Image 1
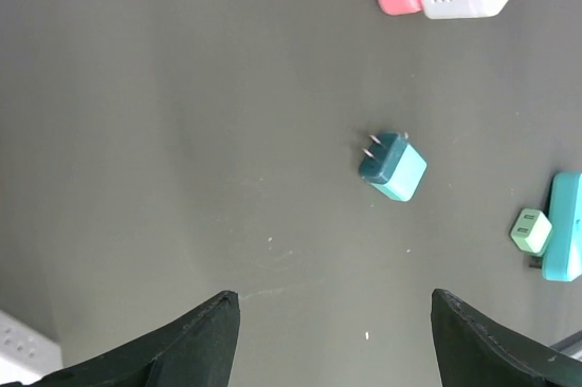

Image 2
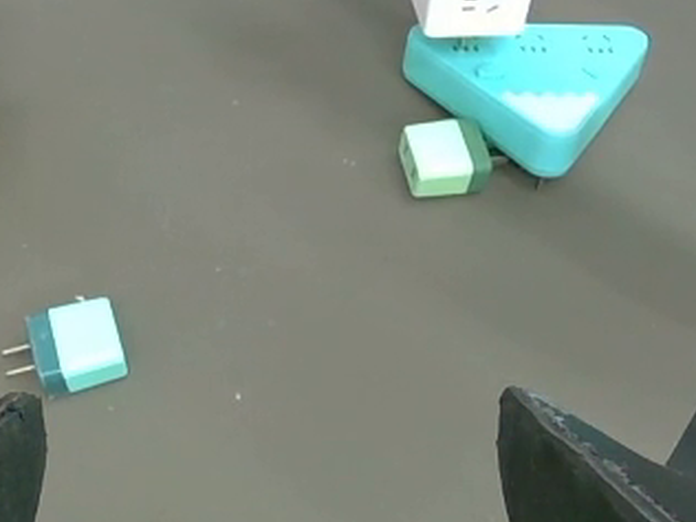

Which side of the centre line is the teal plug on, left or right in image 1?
right
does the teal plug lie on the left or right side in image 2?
left
